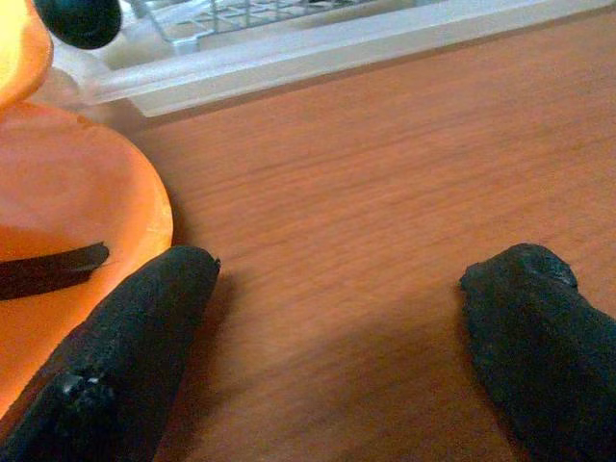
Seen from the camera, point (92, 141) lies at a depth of 15.2cm.
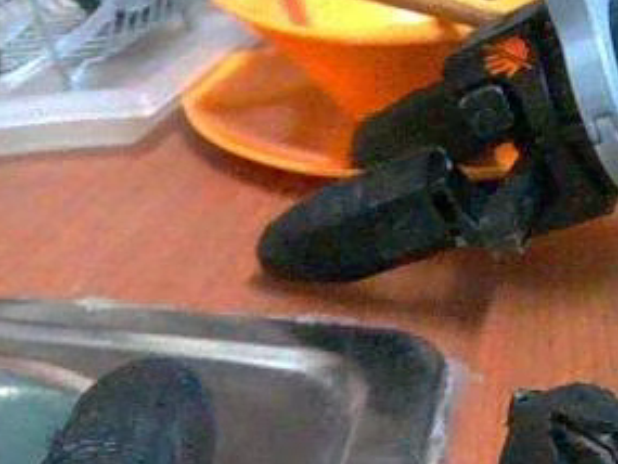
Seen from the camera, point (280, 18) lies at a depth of 37.3cm.
